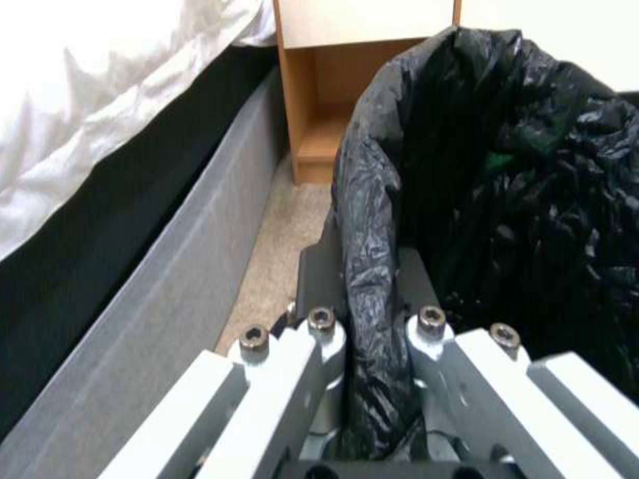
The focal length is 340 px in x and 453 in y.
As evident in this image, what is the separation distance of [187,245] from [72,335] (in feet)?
0.58

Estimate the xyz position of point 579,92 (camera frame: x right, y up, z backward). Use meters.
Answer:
(0.130, 0.055, -0.166)

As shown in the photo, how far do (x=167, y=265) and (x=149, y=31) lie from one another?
23.1 cm

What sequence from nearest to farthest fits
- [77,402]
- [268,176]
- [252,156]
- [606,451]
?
[606,451]
[77,402]
[252,156]
[268,176]

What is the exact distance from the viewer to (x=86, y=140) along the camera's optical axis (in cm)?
34.3

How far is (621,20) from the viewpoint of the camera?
0.89 metres

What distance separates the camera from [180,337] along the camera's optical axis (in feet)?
1.68

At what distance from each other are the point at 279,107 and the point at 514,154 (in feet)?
3.01

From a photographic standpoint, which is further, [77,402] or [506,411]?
[77,402]

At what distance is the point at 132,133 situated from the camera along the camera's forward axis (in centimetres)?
41.1

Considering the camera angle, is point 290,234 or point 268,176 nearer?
point 290,234

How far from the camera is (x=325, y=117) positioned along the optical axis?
3.451ft

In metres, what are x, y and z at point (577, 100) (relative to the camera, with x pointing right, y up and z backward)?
(0.130, 0.053, -0.167)

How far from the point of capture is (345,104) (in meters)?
1.10

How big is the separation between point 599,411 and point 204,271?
0.56 metres

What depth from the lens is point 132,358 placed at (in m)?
0.42

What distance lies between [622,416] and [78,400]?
1.450ft

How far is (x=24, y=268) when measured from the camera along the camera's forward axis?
1.067 ft

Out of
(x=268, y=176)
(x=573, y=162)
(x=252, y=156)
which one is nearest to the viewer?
(x=573, y=162)

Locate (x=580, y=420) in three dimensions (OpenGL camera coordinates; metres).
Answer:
(0.053, -0.028, -0.067)

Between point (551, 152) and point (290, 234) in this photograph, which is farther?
point (290, 234)

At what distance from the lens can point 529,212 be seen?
189 millimetres
